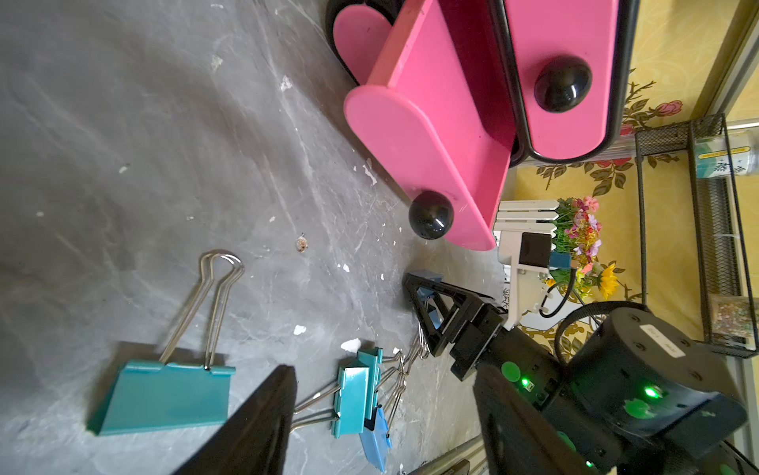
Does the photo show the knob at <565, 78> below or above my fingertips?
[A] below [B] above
[B] above
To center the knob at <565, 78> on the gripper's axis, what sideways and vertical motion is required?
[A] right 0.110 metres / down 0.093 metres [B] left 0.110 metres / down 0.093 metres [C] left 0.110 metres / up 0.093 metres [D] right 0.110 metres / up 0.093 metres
[D] right 0.110 metres / up 0.093 metres
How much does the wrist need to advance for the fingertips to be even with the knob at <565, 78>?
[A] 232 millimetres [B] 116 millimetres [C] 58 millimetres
[B] 116 millimetres
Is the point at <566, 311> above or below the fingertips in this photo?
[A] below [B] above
[B] above
